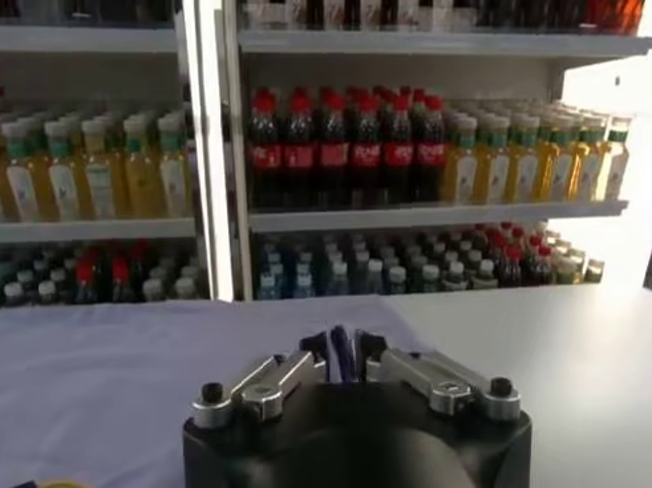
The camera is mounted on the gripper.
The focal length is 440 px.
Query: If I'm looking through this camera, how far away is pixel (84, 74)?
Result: 112.3 cm
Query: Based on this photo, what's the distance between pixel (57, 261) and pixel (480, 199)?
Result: 101.7 cm
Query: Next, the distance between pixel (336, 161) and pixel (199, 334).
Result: 62.2 cm
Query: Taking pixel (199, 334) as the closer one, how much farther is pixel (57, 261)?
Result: 70.6 cm
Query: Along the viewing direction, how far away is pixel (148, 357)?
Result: 34.2 cm
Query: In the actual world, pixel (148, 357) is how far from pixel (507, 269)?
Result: 88.5 cm
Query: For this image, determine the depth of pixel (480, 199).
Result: 98.6 cm
